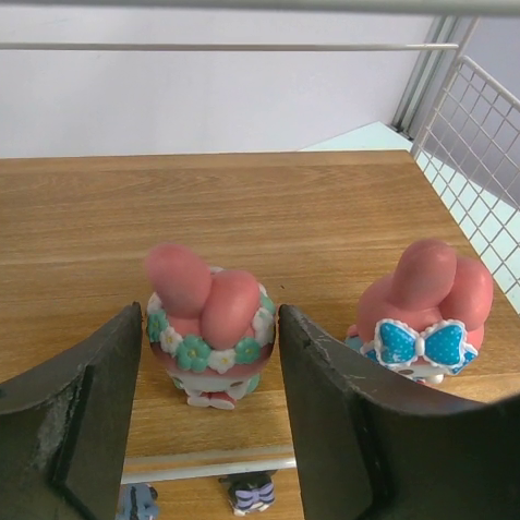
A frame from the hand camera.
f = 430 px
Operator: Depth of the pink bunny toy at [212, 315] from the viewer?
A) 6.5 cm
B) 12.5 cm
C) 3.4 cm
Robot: B)
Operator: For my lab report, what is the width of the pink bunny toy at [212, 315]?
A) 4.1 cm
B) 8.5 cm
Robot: A)
